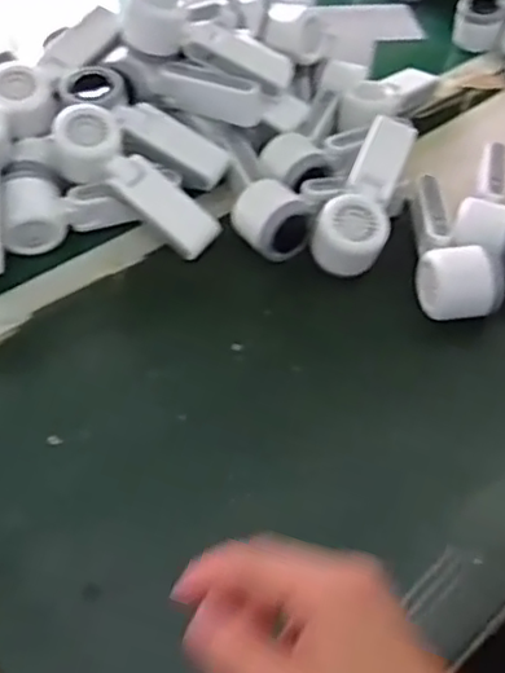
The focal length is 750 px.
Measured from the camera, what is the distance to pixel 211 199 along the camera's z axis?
0.73 meters

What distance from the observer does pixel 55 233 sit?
0.67 meters

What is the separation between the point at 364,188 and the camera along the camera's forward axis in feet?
2.13

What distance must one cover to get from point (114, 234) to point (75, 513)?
28.2cm

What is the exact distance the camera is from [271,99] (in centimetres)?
72.7

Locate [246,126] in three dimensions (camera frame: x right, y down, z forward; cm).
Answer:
(-0.6, -20.7, 73.4)

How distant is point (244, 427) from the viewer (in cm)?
56.1

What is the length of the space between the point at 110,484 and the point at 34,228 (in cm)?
25.4

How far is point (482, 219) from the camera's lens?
2.100 ft

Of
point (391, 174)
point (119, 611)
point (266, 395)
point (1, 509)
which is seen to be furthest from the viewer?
point (391, 174)

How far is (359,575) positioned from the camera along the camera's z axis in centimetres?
33.4

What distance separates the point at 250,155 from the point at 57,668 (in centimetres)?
47.6

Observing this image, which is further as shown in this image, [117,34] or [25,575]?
[117,34]

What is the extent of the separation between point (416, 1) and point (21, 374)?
81.2cm

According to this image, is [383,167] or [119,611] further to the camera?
[383,167]

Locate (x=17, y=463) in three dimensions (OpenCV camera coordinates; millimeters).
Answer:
(-161, 87, 520)

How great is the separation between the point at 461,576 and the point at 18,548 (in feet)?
0.92

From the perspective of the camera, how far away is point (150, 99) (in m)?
0.75

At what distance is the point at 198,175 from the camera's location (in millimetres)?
698

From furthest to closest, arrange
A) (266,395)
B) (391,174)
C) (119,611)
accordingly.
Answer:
(391,174), (266,395), (119,611)

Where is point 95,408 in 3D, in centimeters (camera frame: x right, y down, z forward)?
(-11.5, 5.2, 55.3)

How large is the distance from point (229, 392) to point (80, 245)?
0.691ft
